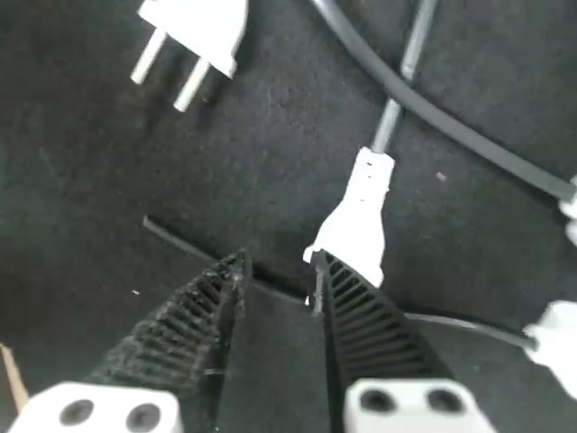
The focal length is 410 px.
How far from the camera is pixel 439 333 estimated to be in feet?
0.46

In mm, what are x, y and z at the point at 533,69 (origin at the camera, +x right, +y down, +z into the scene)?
(66, -37, 109)

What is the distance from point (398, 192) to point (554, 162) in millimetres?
44

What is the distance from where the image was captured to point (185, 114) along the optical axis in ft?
0.39

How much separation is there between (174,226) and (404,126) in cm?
7.7

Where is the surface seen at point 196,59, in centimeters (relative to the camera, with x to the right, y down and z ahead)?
(-2.4, -4.1, 11.3)

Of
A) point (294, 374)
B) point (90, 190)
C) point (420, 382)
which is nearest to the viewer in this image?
point (420, 382)

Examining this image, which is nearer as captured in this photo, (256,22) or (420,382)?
(420,382)

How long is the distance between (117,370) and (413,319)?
0.10 metres

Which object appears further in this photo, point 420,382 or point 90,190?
point 90,190

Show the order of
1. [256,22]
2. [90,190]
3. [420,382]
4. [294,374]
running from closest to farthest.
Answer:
[420,382], [256,22], [90,190], [294,374]

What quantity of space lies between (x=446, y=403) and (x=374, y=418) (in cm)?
1.5

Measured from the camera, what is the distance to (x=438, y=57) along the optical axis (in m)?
0.11

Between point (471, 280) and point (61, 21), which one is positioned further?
point (471, 280)

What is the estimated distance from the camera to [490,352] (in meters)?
0.14

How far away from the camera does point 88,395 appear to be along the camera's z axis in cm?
7.5

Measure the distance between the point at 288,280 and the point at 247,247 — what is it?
0.71 inches

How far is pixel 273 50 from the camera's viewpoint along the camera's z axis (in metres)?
0.11

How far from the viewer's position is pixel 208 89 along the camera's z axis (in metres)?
0.12

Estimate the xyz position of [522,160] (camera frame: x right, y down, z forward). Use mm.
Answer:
(68, -14, 116)

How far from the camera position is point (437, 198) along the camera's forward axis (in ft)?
0.41

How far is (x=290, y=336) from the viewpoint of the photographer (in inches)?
5.72

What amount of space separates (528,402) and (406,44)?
13.5 cm
